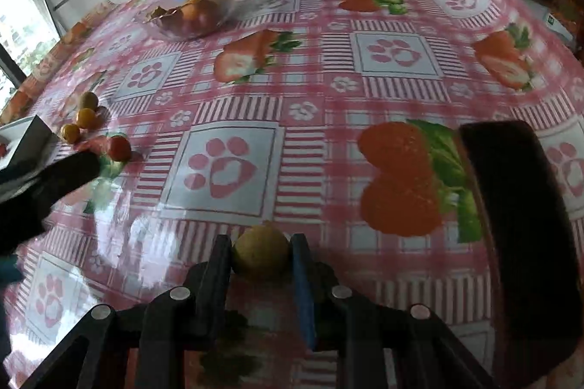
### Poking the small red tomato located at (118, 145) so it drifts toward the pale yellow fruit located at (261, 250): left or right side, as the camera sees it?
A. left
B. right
A

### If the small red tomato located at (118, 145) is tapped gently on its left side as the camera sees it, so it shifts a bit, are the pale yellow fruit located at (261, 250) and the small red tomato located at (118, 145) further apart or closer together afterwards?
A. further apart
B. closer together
B

